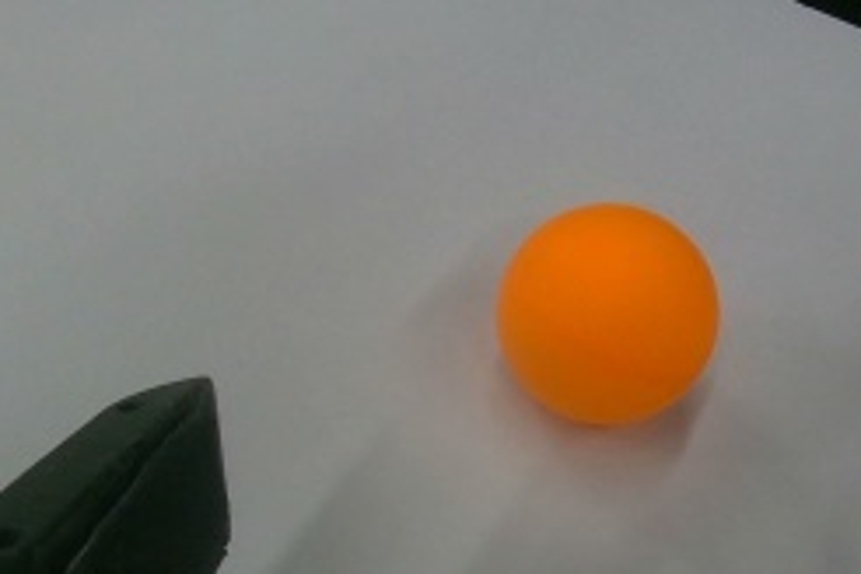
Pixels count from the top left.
Prompt: How wide is the ball, so I know how far to open the claw?
Response: 38 millimetres.

Prompt: What's the camera's distance to the ball?
Response: 124 millimetres.

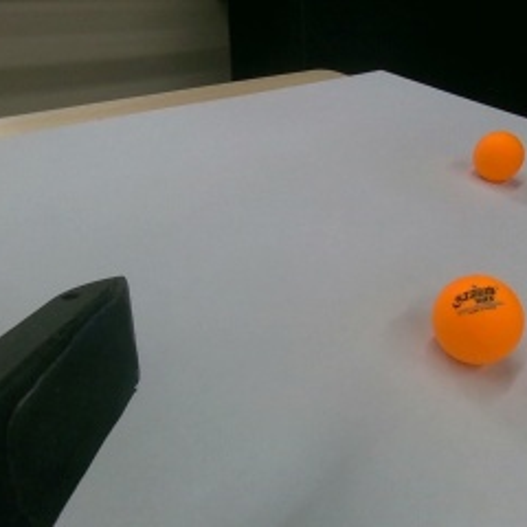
Prompt: How wide is the plain ball, so I know how far to open the claw?
Response: 40 millimetres.

Prompt: What's the camera's distance to the plain ball?
Response: 374 millimetres.

